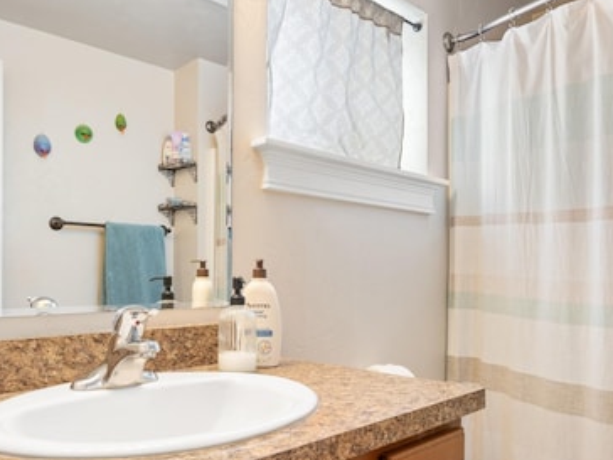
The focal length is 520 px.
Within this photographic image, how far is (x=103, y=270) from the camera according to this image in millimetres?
1061

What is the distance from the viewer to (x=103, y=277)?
106cm

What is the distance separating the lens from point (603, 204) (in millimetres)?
1511

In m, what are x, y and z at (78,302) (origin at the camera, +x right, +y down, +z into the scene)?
(-0.46, 0.15, 1.02)

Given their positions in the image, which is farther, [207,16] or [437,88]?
[437,88]

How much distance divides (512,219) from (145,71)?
1200 mm

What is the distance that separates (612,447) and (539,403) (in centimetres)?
22

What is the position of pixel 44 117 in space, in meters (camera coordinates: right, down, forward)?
(-0.51, -0.21, 1.02)

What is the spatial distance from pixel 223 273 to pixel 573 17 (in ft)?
4.24

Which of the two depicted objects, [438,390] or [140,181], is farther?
[140,181]

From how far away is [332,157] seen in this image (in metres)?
1.44

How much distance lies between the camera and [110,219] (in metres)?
1.10

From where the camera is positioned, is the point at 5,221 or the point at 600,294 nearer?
the point at 5,221

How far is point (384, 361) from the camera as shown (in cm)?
161

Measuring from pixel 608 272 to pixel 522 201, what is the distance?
34 cm

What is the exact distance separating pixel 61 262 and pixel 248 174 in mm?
489

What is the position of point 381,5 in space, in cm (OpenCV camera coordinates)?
(25, -74, 182)

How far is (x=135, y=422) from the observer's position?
84 cm

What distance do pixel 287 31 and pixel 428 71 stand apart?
596 millimetres

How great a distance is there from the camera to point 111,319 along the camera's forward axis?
1.03 m

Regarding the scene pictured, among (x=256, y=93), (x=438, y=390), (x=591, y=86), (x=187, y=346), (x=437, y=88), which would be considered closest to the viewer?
(x=438, y=390)

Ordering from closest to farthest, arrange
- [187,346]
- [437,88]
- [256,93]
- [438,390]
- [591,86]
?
[438,390]
[187,346]
[256,93]
[591,86]
[437,88]

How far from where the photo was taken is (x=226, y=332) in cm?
106
